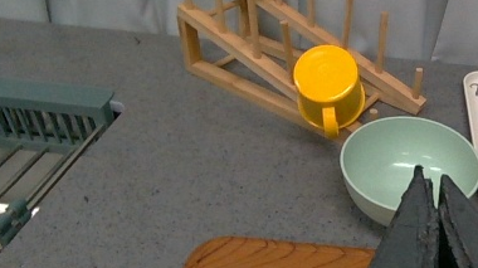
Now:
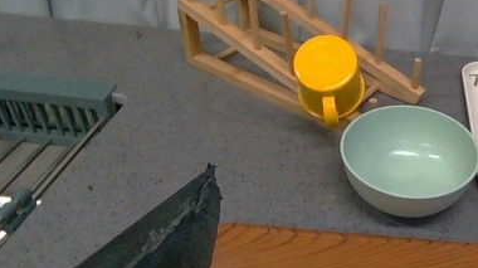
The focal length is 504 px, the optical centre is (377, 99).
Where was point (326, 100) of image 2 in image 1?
[326, 110]
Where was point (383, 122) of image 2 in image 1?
[383, 133]
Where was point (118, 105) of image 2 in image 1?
[116, 113]
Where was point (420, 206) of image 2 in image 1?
hidden
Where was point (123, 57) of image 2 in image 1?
[122, 64]
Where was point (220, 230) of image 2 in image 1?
[218, 244]
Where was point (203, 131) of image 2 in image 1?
[201, 140]
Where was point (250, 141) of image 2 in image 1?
[249, 151]
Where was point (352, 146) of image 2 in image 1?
[352, 158]
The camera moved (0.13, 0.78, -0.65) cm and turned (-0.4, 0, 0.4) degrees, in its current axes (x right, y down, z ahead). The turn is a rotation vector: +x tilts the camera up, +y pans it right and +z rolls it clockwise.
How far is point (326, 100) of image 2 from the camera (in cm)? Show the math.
Match in image 1: (326, 110)
Lens distortion: small
Without the rotation = (326, 110) rotated by (0.4, 0, -0.4) degrees = (326, 107)
Disparity in y = 107 − 100 = 7 px, too small to triangulate
Depth by eye ≈ 52.2 cm
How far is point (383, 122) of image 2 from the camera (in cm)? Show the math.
Match in image 1: (383, 133)
Lens distortion: small
Without the rotation = (383, 133) rotated by (0.4, 0, -0.4) degrees = (383, 129)
Disparity in y = 129 − 122 = 7 px, too small to triangulate
Depth by eye ≈ 54.1 cm
